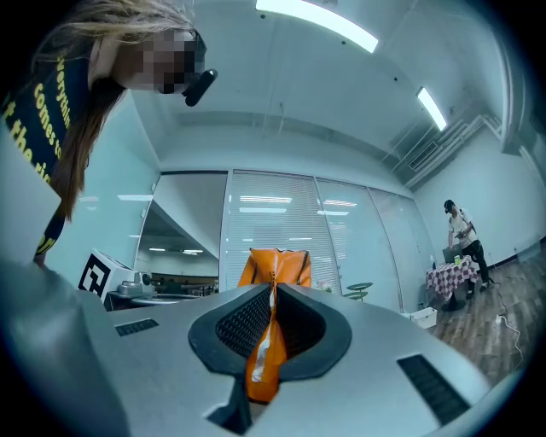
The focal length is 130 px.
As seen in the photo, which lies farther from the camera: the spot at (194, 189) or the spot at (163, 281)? The spot at (163, 281).
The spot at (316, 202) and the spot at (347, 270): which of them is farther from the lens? The spot at (316, 202).
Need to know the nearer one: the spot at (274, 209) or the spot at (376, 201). The spot at (274, 209).
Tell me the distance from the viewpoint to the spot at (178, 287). 159 cm.
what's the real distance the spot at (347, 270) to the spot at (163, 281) 772 cm.
